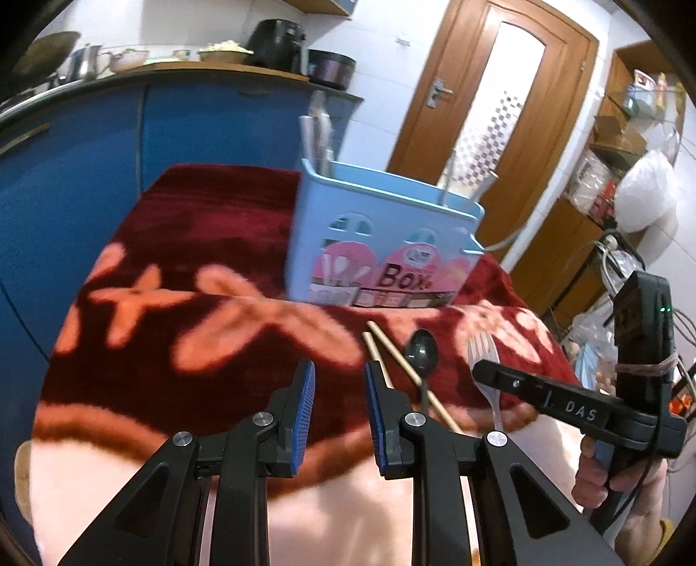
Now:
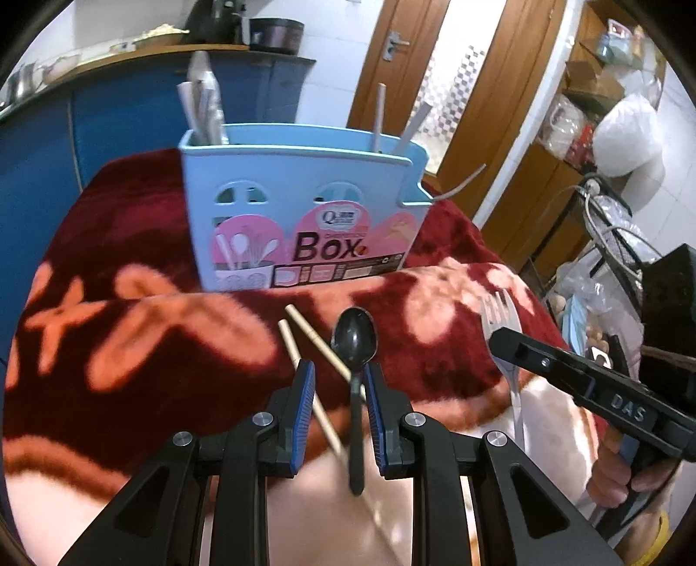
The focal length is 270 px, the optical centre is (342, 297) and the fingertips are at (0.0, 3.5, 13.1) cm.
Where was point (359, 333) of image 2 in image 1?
[427, 349]
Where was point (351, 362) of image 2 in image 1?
[421, 372]
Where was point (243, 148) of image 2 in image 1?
[361, 188]
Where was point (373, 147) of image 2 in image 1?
[442, 200]
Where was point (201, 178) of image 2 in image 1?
[322, 204]
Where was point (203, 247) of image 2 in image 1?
[304, 262]
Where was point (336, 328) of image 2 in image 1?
[409, 344]
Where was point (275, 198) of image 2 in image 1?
[377, 233]
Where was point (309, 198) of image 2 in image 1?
[402, 237]
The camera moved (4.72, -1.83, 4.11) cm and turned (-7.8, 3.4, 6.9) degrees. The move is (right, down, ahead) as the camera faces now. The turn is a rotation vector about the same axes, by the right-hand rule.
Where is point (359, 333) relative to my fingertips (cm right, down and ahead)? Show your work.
Same point in image 1: (427, 349)
Lens distortion: too large to triangulate
Depth ~ 17.4 cm
Right of the camera = (x - centre x) * depth / focal length = (359 - 342) * 17.4 / 270 = 1.1 cm
Down from the camera = (y - centre y) * depth / focal length = (333 - 297) * 17.4 / 270 = 2.3 cm
Offset = (right, down, depth) - fingertips = (1.1, 2.3, 17.4) - (0.0, 3.5, 13.1) = (1.1, -1.2, 4.3) cm
If I closed now, would that point be between the fingertips? no
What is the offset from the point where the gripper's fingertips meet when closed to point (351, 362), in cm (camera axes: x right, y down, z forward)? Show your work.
Same point in image 1: (421, 372)
Lens distortion: too large to triangulate
Depth ~ 16.4 cm
Right of the camera = (x - centre x) * depth / focal length = (351 - 342) * 16.4 / 270 = 0.5 cm
Down from the camera = (y - centre y) * depth / focal length = (362 - 297) * 16.4 / 270 = 3.9 cm
Offset = (right, down, depth) - fingertips = (0.5, 3.9, 16.4) - (0.0, 3.5, 13.1) = (0.5, 0.4, 3.3) cm
If I closed now, would that point be between the fingertips? no
